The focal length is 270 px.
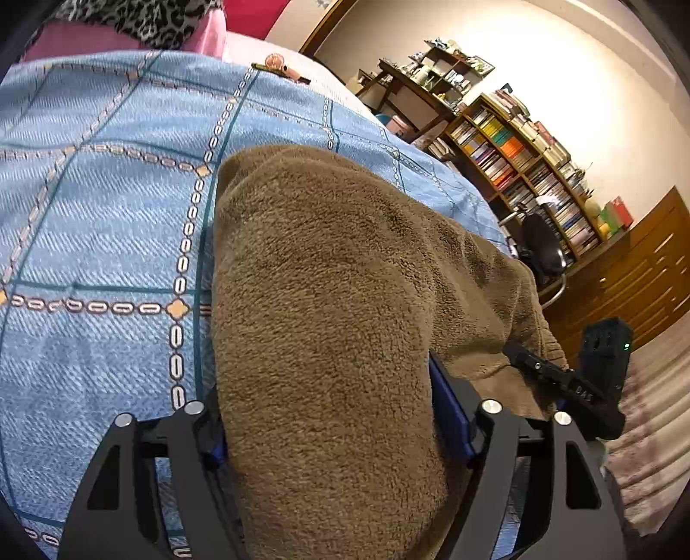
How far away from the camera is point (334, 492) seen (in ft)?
0.179

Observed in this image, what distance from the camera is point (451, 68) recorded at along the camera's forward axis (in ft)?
6.416

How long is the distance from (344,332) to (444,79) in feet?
10.011

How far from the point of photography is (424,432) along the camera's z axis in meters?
0.076

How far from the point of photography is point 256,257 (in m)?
0.089

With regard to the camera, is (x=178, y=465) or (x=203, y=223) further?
(x=203, y=223)

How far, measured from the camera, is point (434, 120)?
1.952 metres

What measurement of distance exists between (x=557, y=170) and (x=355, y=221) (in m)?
2.164

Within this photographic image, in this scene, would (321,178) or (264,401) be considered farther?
(321,178)

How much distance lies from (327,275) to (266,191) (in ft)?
0.152

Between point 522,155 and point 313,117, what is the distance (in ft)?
6.962

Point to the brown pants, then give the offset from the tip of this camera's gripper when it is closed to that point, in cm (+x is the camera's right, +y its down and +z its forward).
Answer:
(328, 309), offset (-0.4, -2.7, -4.8)

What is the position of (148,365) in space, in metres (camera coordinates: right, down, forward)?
(-0.096, 0.040, 0.102)

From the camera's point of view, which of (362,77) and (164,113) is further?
(362,77)

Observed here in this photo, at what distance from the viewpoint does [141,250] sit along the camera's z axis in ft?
0.416

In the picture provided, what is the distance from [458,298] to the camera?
0.478 ft

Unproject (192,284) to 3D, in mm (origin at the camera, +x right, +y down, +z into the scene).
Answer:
(-87, 0, 139)

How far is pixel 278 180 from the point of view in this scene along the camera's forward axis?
0.105 metres

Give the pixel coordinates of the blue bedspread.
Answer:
(99,223)
